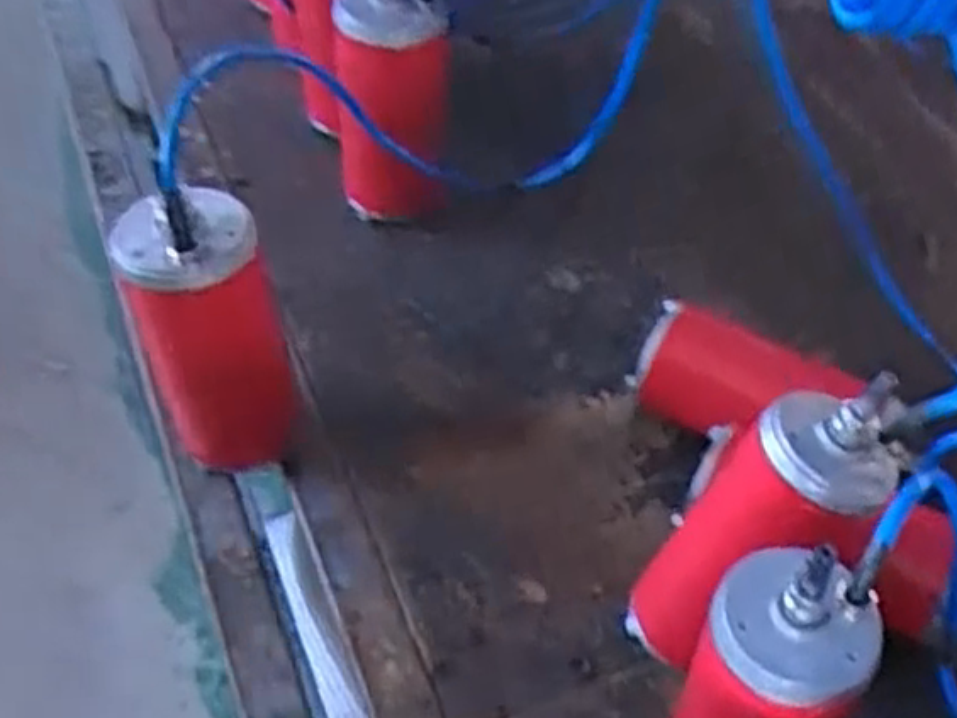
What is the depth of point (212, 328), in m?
0.648
